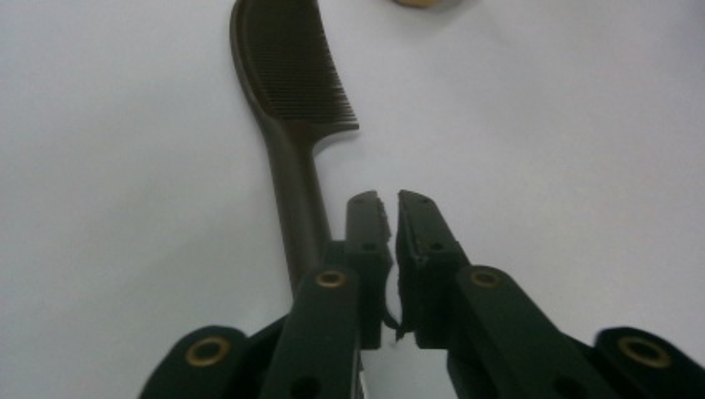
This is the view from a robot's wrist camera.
Out of the spot at pixel column 524, row 25 and the spot at pixel column 652, row 220, closest to the camera is the spot at pixel column 652, row 220.
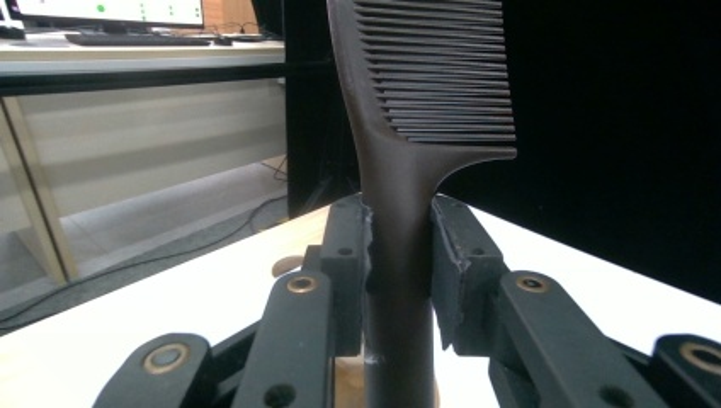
Out of the spot at pixel column 587, row 172 and the spot at pixel column 169, row 160, closest to the camera is the spot at pixel column 587, row 172.
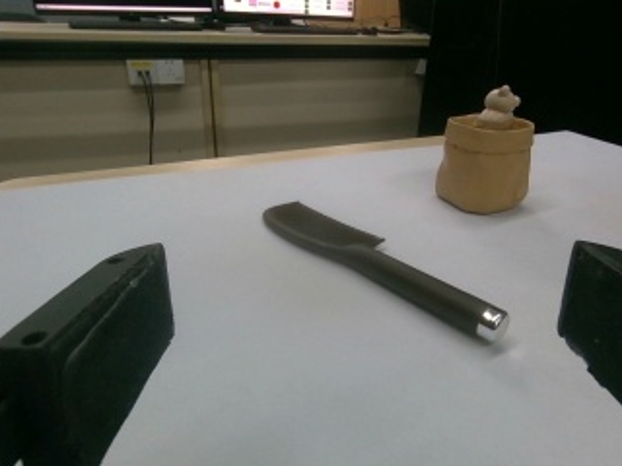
Out of the spot at pixel column 424, row 261 and the spot at pixel column 195, row 158, closest to the camera is the spot at pixel column 424, row 261.
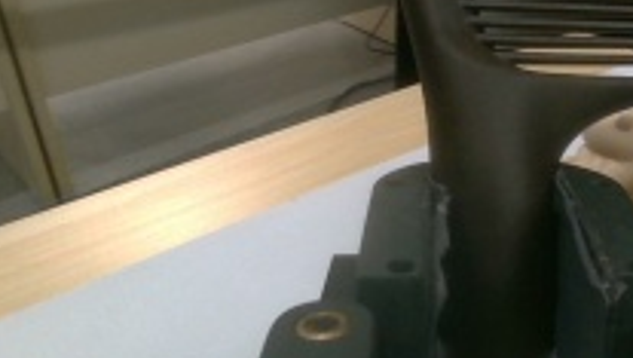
Out of the spot at pixel column 105, row 169 and the spot at pixel column 469, row 175, closest to the camera is the spot at pixel column 469, row 175.
